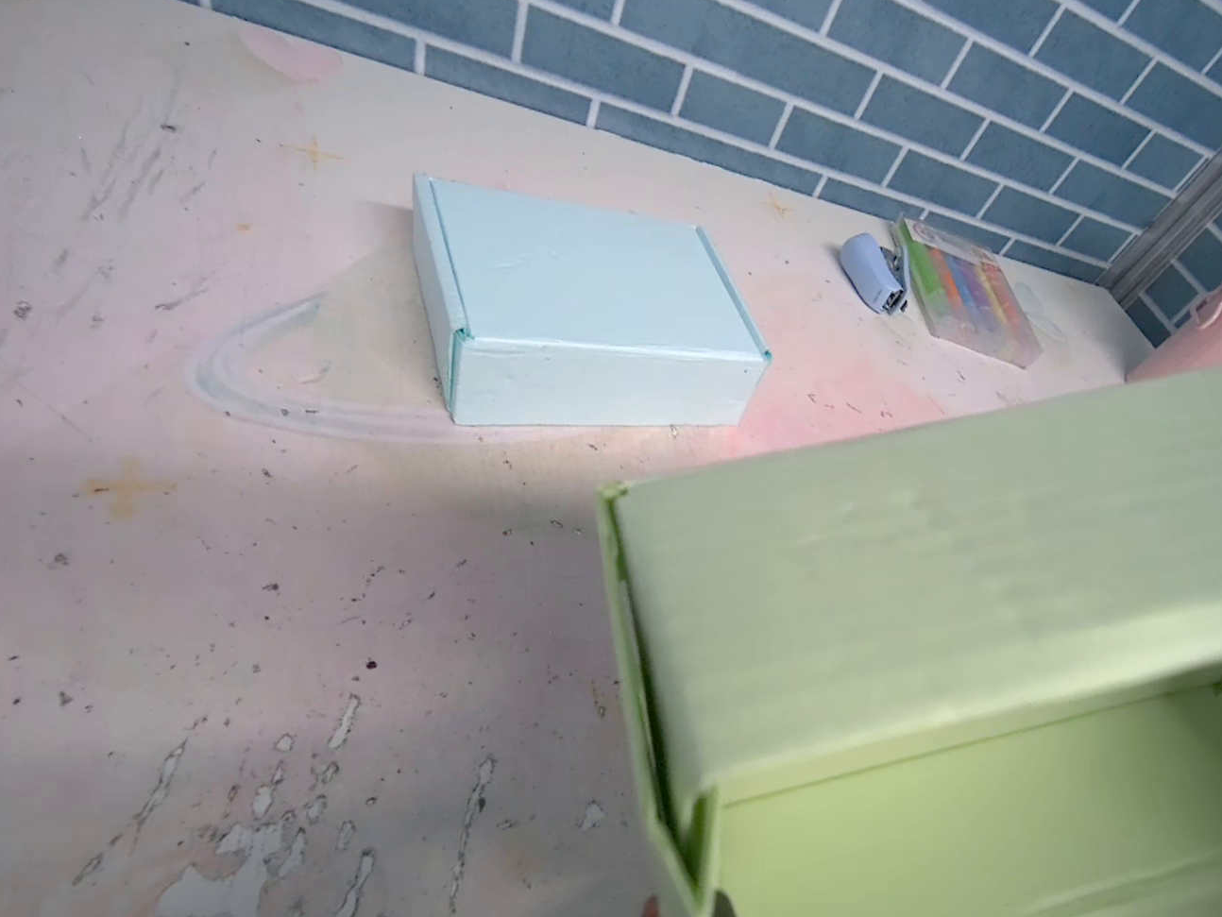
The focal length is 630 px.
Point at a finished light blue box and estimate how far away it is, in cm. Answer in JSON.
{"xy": [589, 319], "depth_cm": 28.2}
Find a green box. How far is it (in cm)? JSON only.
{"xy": [886, 646], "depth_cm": 6.1}
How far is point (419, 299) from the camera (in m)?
0.312
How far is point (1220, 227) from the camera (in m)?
0.694
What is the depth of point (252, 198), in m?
0.309
